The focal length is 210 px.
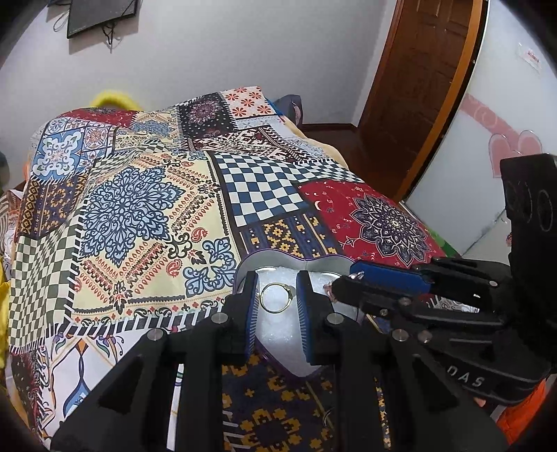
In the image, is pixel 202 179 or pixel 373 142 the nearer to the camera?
pixel 202 179

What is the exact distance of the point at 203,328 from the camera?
0.07 meters

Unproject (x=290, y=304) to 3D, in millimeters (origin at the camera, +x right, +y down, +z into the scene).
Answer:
(8, 54, 136)

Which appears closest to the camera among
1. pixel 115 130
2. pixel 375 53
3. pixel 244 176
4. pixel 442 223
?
pixel 244 176

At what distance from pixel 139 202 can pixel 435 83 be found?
188.4cm

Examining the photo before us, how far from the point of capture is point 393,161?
1.66m

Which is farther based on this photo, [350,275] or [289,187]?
[289,187]

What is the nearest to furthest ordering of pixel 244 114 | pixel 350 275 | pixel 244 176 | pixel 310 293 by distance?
pixel 310 293 < pixel 350 275 < pixel 244 176 < pixel 244 114

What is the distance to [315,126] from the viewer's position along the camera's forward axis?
178.0cm

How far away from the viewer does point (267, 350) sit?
0.11m

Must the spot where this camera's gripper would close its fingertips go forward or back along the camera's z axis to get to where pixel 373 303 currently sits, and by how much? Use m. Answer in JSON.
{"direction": "back", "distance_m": 0.028}

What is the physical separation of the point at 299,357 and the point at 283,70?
1578 millimetres

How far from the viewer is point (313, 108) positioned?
1595mm

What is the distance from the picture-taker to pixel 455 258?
121mm

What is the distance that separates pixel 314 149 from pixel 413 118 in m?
1.53

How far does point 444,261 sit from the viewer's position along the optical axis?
0.12 meters

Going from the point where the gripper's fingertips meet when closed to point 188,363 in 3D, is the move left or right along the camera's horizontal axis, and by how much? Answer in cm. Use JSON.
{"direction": "left", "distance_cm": 2.8}

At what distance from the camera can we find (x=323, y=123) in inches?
70.58

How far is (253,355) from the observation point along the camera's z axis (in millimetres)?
137

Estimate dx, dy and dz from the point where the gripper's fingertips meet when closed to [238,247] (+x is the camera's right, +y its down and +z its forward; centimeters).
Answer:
(-3.8, -1.3, 6.9)

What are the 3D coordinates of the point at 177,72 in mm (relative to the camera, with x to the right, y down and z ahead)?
(-577, -859, 878)

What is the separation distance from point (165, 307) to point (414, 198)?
4.224 feet

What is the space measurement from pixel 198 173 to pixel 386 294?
228 mm

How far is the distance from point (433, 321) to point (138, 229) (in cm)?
23.3

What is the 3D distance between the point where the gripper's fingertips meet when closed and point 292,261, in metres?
0.04

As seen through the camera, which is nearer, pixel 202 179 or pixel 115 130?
pixel 202 179

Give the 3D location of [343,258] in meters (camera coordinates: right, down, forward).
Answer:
(0.051, 0.027, 0.164)
